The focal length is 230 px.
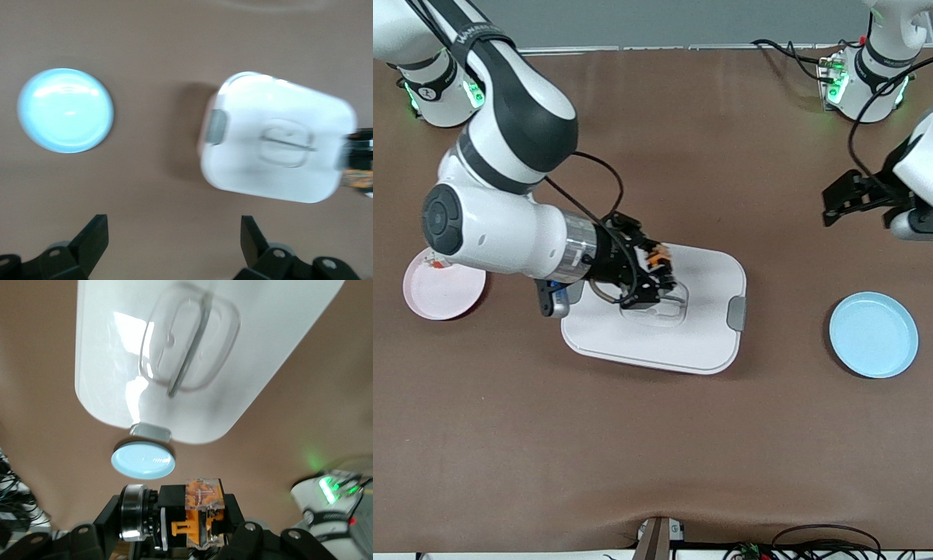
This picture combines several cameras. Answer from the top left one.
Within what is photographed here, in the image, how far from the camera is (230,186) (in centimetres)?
45.8

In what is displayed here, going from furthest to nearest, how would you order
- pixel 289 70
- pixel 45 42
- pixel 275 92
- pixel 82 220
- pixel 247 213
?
pixel 247 213
pixel 289 70
pixel 82 220
pixel 45 42
pixel 275 92

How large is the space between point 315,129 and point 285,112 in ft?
0.285

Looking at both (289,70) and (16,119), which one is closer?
(16,119)

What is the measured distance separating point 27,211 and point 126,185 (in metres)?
0.232

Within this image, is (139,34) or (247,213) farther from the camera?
(247,213)

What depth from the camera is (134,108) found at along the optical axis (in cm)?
54.1

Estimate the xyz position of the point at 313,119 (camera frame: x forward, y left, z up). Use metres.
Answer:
(0.489, -0.272, 0.049)

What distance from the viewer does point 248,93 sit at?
0.437 metres

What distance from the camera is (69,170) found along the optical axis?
53.0 cm

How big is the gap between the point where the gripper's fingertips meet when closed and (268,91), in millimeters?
369

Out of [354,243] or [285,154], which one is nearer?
[285,154]

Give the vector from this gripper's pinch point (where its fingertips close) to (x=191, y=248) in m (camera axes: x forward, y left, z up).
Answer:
(0.463, -0.019, -0.232)

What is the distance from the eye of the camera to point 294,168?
49.4 centimetres

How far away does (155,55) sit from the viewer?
0.533 meters

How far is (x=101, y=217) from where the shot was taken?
0.142 m

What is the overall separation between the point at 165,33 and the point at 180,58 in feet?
0.217

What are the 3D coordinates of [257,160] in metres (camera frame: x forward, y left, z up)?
(0.468, -0.143, -0.036)

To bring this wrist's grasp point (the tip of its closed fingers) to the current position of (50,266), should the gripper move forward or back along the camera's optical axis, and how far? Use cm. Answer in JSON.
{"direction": "back", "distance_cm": 7.1}

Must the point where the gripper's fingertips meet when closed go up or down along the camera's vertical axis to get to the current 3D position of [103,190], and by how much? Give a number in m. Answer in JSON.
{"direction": "down", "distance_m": 0.054}

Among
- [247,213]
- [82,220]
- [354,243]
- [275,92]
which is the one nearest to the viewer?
[275,92]

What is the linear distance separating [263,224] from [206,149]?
0.371 m

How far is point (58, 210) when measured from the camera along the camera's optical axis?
0.538m

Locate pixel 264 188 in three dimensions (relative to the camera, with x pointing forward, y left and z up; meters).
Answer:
(0.483, -0.163, -0.098)

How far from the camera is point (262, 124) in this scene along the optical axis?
46.0 cm

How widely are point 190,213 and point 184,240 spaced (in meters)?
0.077

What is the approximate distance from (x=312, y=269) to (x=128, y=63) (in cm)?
52.5
